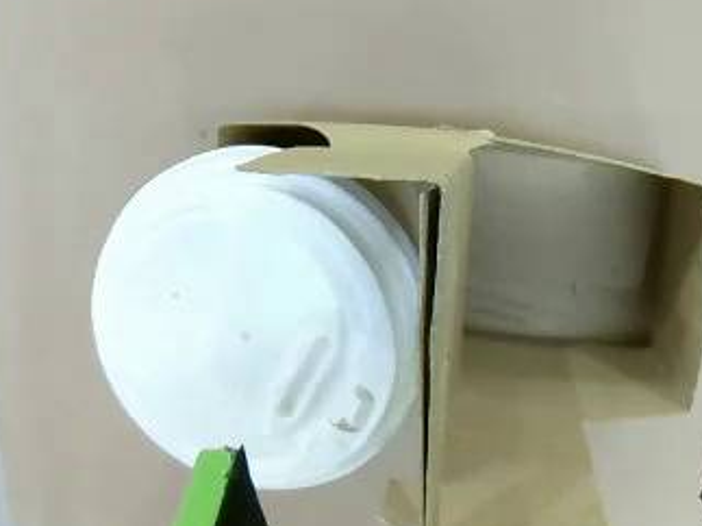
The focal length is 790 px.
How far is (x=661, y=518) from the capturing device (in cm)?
36.4

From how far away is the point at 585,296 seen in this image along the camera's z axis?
0.356 m

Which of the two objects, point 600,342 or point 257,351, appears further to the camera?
point 600,342

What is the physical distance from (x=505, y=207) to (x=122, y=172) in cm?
19.0

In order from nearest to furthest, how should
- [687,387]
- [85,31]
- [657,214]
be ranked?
1. [687,387]
2. [657,214]
3. [85,31]

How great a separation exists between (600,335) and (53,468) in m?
0.305

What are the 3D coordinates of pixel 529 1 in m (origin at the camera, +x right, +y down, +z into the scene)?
(0.080, -0.121, 0.342)

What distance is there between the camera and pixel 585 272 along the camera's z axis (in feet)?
1.162

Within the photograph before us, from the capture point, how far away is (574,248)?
0.354m

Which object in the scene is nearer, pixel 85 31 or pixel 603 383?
pixel 603 383

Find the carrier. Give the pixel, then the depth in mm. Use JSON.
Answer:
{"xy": [611, 287], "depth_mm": 353}

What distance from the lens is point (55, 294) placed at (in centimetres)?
40.1

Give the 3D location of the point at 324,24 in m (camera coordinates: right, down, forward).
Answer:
(-0.014, -0.112, 0.359)

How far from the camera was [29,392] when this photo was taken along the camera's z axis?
16.24 inches

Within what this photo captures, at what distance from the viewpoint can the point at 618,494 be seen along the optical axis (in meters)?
0.366

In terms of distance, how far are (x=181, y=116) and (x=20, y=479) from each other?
229mm

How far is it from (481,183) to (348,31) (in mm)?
95

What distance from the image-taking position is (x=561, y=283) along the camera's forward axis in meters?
0.357
